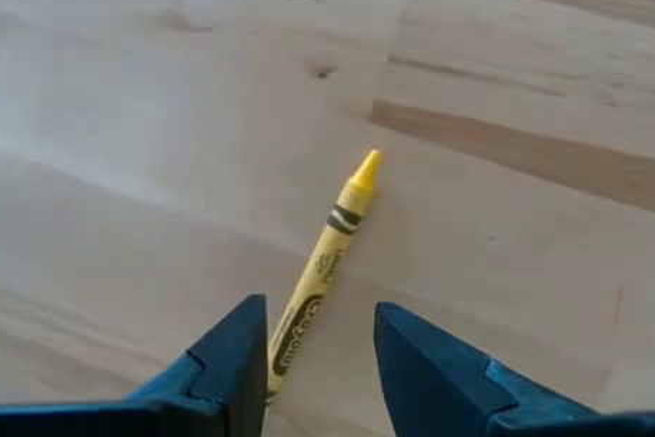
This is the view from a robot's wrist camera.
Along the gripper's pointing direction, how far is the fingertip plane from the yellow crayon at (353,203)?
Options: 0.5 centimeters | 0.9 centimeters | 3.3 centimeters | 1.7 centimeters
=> 3.3 centimeters
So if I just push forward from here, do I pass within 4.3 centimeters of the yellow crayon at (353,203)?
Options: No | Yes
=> Yes
